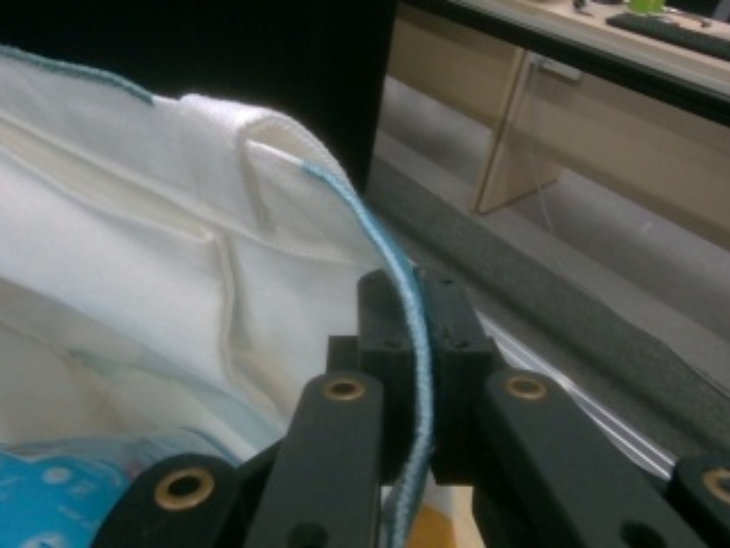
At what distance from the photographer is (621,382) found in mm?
1385

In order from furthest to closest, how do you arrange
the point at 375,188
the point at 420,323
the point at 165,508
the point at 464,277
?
1. the point at 375,188
2. the point at 464,277
3. the point at 420,323
4. the point at 165,508

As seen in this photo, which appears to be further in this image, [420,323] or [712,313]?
[712,313]

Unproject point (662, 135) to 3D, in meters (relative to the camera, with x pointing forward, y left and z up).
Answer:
(1.393, -0.833, 0.386)

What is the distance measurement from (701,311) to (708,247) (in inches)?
17.33

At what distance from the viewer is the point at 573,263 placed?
5.795 ft

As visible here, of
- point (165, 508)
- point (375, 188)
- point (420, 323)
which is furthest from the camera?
point (375, 188)

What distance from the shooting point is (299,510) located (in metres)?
0.052

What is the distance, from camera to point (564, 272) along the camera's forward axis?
1.723 m

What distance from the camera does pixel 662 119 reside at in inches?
54.18

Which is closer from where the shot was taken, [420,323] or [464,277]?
[420,323]

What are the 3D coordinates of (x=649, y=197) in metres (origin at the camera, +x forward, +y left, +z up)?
(1.488, -0.848, 0.228)

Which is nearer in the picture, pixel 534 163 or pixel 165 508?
pixel 165 508

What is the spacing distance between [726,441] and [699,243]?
97.1cm

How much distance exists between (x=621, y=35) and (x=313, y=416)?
165.2 cm

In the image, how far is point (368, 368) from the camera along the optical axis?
0.082 metres

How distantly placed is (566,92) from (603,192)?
759 millimetres

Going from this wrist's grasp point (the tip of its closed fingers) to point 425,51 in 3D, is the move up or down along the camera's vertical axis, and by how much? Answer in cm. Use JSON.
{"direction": "up", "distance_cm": 88.4}

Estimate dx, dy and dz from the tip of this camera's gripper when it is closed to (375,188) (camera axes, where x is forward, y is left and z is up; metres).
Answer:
(1.881, -0.033, 0.352)

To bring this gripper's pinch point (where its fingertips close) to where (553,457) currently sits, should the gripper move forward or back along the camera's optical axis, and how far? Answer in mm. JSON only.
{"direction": "back", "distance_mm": 54}

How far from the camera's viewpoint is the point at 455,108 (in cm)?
194.3

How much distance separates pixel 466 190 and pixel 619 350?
0.877 meters

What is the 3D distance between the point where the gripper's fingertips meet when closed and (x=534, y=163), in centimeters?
202.0

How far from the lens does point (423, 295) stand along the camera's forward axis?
0.313 ft

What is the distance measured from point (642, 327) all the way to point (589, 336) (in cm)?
20.0

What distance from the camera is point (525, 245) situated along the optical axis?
1817mm

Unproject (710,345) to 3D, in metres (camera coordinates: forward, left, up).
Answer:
(1.539, -1.068, -0.222)
